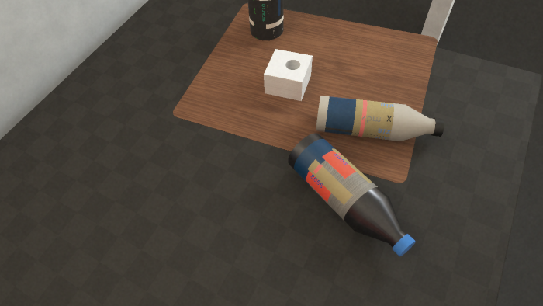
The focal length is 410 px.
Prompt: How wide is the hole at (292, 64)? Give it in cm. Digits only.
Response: 2.8

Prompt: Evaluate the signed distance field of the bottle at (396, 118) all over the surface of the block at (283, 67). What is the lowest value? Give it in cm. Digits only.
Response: 4.0

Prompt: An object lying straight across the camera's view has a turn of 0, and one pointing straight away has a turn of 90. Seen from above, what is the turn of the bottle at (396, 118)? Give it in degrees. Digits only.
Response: 10

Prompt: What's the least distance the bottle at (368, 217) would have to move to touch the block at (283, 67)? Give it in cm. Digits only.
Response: 11.7

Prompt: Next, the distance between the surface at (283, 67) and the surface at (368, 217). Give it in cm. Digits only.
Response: 32.3

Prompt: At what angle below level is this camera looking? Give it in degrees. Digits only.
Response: 56

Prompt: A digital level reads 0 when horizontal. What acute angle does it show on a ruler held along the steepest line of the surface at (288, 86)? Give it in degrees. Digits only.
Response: 90

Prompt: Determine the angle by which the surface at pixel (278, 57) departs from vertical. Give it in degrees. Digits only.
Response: 90

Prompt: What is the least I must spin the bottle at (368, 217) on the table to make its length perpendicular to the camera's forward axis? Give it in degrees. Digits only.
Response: 52

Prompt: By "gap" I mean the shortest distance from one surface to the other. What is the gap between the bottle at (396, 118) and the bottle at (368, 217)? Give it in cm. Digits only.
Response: 2.6

